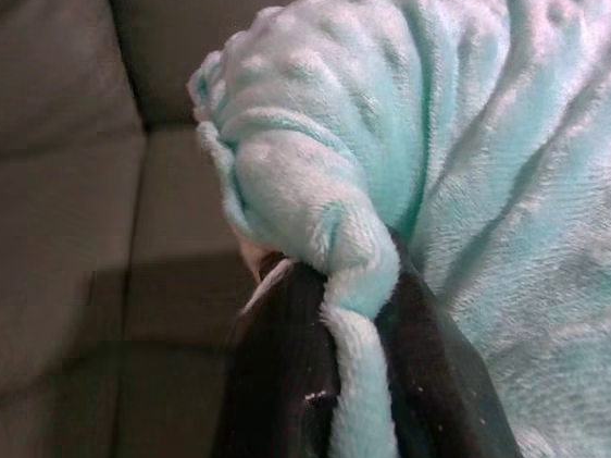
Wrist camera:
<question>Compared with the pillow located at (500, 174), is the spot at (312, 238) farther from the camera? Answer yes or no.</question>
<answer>No</answer>
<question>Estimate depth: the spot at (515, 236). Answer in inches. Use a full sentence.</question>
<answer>The range from the camera to the spot at (515, 236) is 3.7 in.</answer>
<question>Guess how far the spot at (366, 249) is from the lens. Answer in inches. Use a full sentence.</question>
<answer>In this image, the depth of the spot at (366, 249) is roughly 2.6 in.</answer>
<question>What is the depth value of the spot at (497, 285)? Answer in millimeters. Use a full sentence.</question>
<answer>In camera coordinates, the spot at (497, 285) has a depth of 90 mm.</answer>
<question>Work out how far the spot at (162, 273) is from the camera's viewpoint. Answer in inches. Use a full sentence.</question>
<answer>The distance between the lens and the spot at (162, 273) is 16.2 in.</answer>
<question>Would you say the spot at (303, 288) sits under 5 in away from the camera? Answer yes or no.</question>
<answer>Yes</answer>
